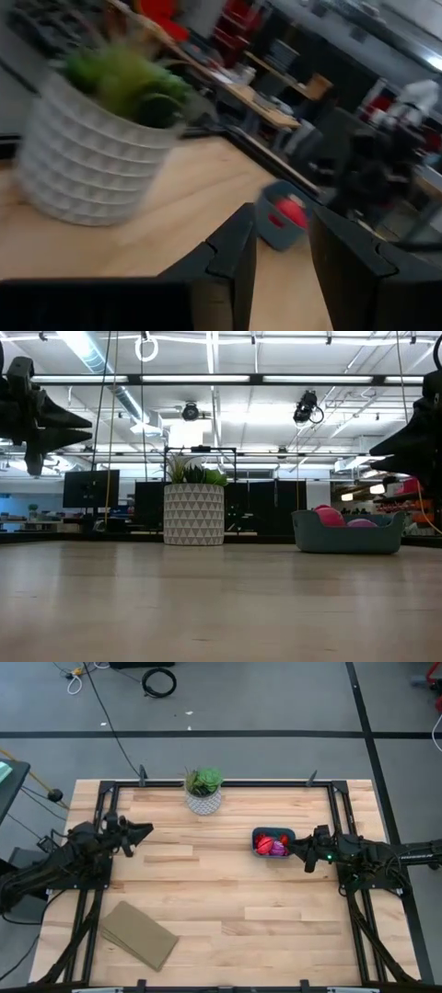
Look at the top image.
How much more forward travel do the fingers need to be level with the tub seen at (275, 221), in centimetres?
30.8 centimetres
